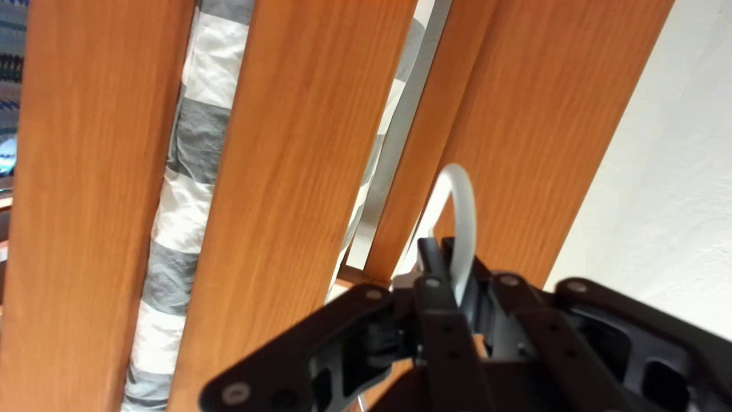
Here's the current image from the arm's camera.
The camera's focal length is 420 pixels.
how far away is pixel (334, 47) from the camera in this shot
about 36 cm

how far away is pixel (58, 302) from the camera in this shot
about 44 cm

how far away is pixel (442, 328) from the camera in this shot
about 10 cm

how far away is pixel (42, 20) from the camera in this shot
about 37 cm

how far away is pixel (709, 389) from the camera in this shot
about 9 cm

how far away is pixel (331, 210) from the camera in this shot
about 40 cm

